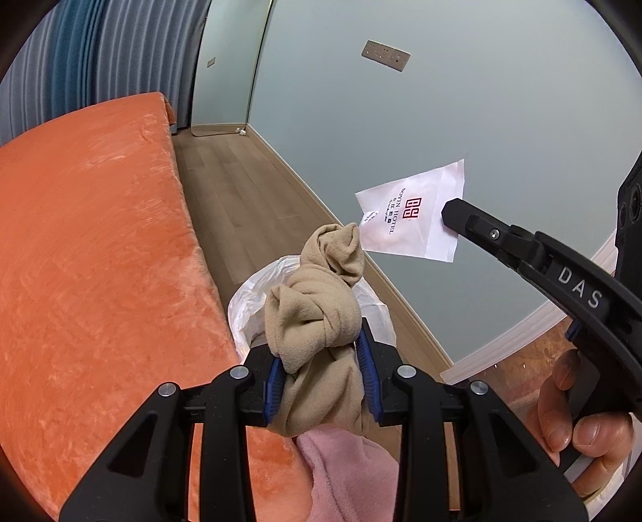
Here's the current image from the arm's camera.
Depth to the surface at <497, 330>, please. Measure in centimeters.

roughly 74.7 cm

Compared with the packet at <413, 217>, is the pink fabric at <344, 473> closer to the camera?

no

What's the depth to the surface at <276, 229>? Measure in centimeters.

roughly 121.5 cm

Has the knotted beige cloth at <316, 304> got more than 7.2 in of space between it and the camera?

no

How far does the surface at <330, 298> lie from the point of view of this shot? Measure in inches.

roughly 4.1 in

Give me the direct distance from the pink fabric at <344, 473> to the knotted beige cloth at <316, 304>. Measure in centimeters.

roughly 30.4 cm

